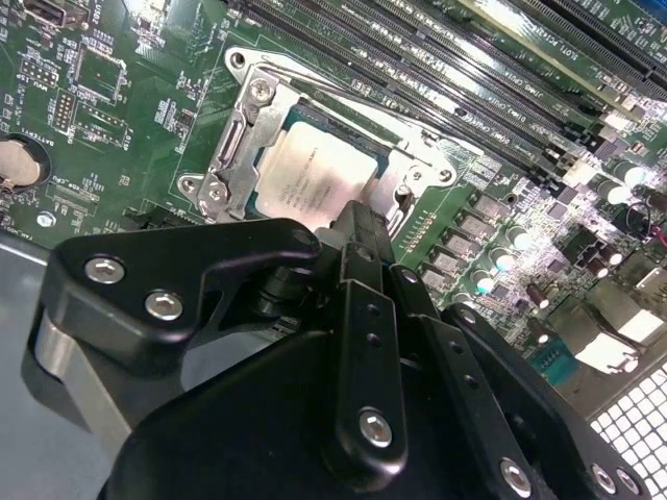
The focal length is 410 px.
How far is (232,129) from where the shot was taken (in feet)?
0.533

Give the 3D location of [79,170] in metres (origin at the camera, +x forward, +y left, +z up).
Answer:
(0.177, 0.109, 0.034)

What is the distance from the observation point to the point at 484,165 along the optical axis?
17.4 centimetres

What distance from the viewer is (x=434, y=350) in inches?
3.56

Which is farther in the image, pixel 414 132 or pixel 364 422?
pixel 414 132

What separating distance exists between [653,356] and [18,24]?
29.1 centimetres

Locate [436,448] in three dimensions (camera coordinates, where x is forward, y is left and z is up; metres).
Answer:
(0.073, -0.019, -0.036)

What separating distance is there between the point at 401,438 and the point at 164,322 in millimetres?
42

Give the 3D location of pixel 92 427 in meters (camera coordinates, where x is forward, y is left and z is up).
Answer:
(0.067, 0.039, -0.029)

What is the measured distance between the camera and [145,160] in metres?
0.175

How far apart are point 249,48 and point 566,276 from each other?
177mm

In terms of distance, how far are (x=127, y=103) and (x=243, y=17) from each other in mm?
58

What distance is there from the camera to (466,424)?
73mm

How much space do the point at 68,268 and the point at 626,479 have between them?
0.111m

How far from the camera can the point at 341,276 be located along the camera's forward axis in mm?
105

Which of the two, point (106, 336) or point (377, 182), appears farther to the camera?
point (377, 182)

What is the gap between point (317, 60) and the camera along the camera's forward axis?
154 mm

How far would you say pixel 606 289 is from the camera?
19.5cm

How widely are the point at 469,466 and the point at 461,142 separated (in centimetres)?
13.2

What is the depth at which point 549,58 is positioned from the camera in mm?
153
